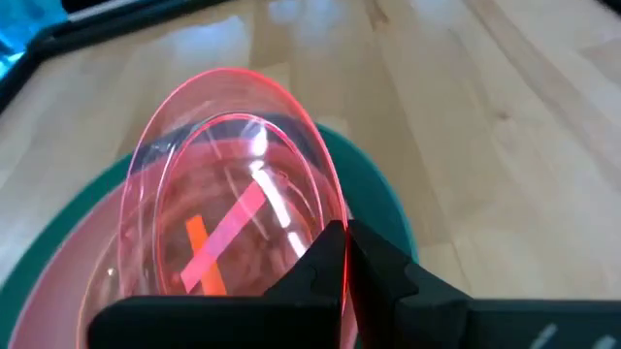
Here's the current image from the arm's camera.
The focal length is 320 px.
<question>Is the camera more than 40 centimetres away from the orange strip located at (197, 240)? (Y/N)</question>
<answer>N</answer>
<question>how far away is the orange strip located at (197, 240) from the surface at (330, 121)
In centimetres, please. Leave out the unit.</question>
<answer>15.2</answer>
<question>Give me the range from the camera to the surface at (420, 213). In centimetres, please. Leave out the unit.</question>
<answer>20.0</answer>
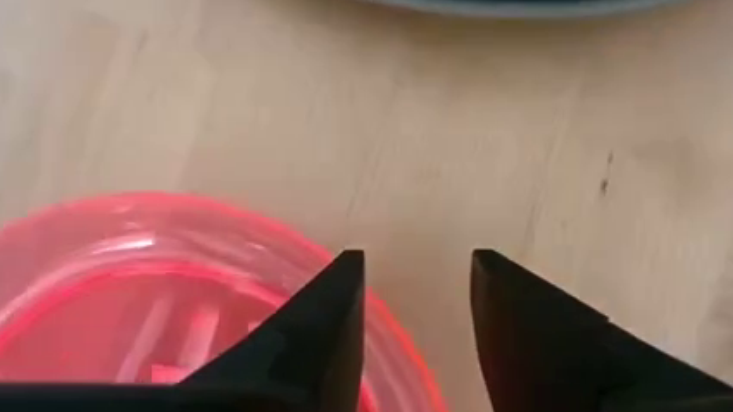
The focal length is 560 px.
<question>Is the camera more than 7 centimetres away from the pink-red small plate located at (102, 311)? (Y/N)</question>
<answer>Y</answer>
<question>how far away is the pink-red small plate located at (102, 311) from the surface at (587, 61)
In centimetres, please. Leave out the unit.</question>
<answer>15.1</answer>
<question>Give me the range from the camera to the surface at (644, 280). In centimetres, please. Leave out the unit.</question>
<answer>15.0</answer>
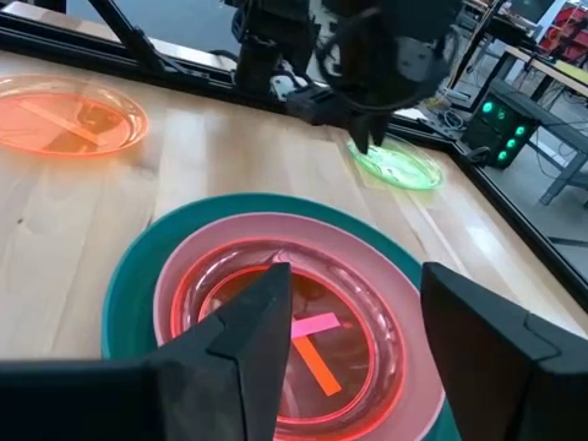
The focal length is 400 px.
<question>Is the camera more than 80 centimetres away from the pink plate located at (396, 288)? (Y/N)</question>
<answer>N</answer>
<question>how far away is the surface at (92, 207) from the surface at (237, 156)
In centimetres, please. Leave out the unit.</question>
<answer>17.6</answer>
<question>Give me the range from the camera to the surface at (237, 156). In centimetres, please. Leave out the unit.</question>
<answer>46.4</answer>
